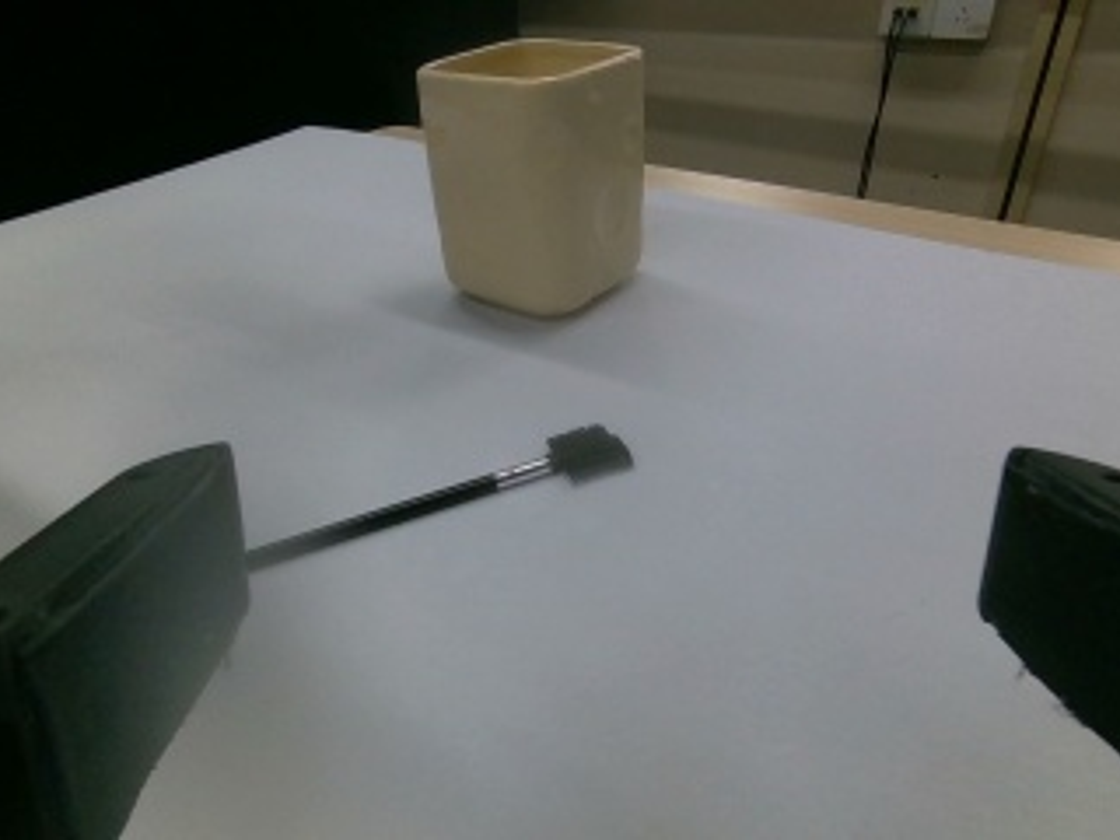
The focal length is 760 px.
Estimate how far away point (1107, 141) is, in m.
1.23
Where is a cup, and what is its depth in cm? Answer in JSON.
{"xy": [537, 166], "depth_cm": 31.8}
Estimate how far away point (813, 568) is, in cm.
22.8
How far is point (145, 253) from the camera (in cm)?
47.6
